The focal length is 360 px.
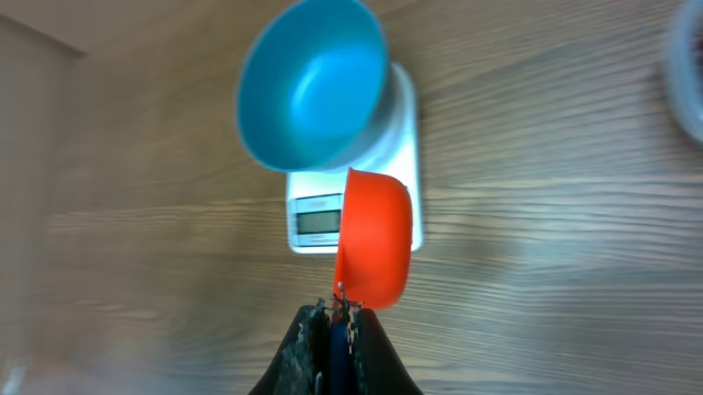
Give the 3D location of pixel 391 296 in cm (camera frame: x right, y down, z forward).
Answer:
(1.7, 3.9, 13.9)

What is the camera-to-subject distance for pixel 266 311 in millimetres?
427

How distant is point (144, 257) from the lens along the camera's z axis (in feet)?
1.867

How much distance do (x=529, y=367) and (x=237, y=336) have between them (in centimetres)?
32.8

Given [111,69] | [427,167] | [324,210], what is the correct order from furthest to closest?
[111,69] > [324,210] > [427,167]

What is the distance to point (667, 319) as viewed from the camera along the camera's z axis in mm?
248

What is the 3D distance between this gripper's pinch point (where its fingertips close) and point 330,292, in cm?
30.1

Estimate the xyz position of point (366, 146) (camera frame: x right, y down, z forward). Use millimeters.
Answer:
(16, -44, 321)

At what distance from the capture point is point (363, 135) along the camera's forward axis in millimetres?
293

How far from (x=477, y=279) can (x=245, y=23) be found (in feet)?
1.591

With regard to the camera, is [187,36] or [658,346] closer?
[658,346]

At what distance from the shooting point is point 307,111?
0.393 meters

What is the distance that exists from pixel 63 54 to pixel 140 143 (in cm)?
37.5

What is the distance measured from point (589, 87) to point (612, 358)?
21.4cm

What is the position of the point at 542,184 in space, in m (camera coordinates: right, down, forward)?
(0.165, -0.009, 0.302)

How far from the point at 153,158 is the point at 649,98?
65.3 cm

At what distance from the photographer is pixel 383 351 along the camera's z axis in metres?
0.068

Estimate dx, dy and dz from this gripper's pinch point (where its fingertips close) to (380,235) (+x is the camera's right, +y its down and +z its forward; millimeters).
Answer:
(13, -20, 43)

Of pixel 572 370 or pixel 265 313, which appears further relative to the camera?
pixel 265 313

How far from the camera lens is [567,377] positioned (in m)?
0.271

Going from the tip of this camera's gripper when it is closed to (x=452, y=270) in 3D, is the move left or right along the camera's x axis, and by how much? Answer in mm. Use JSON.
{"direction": "right", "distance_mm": 95}

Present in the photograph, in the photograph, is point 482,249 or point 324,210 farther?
point 324,210

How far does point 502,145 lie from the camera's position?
32.3cm

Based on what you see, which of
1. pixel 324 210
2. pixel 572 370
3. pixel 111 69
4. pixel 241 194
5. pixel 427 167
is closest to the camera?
pixel 572 370

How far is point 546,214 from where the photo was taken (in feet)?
0.974

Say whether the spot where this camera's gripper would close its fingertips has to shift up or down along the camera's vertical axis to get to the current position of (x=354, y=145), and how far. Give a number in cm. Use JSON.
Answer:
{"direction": "up", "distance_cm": 7.7}

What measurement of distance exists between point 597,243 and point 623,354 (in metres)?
0.082
